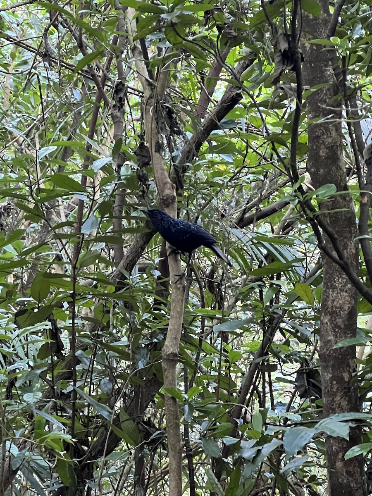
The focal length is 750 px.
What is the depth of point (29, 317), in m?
2.574
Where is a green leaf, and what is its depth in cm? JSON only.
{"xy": [273, 268], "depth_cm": 261.1}
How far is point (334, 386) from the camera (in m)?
2.365
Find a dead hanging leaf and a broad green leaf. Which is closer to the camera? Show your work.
Dead hanging leaf: at (282, 54), depth ≈ 196.1 cm
Broad green leaf: at (66, 183), depth ≈ 243.5 cm
Depths: 196.1 < 243.5
Closer to the camera: dead hanging leaf
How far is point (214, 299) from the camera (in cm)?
325.7
